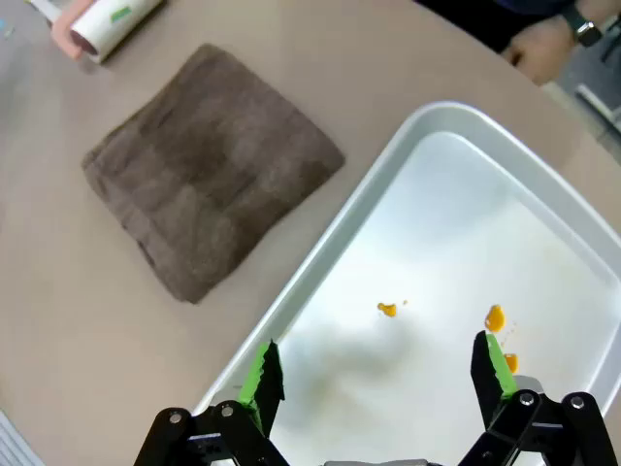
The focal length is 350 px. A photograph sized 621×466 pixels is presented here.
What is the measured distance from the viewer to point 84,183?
0.867 feet

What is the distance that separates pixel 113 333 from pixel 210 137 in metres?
0.17

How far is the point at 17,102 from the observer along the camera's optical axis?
0.937 ft

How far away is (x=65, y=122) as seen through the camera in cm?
27.6

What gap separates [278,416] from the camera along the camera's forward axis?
232 millimetres

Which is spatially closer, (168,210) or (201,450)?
(201,450)

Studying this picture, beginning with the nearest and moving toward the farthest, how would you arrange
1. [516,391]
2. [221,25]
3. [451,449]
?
[516,391] < [451,449] < [221,25]

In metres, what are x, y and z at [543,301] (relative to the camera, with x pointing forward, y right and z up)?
(0.240, 0.194, -0.047)

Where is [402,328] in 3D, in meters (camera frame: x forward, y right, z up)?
(0.240, 0.069, -0.060)

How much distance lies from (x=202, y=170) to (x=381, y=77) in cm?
16.7

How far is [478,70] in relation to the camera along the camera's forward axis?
0.902 ft

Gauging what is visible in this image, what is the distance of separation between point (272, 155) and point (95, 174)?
0.15 metres

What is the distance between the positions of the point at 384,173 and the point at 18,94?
0.41m

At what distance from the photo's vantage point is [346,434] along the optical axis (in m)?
0.23

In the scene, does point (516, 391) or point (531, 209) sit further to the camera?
point (531, 209)

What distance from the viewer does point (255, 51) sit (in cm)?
28.0

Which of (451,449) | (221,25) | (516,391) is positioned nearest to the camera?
(516,391)

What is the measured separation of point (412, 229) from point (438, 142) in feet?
0.25

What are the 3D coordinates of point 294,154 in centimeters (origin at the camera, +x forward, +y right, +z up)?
(25.4, -0.8, 6.5)

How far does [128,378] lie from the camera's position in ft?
0.78

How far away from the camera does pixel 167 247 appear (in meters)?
0.24

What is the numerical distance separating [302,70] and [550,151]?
23.5cm
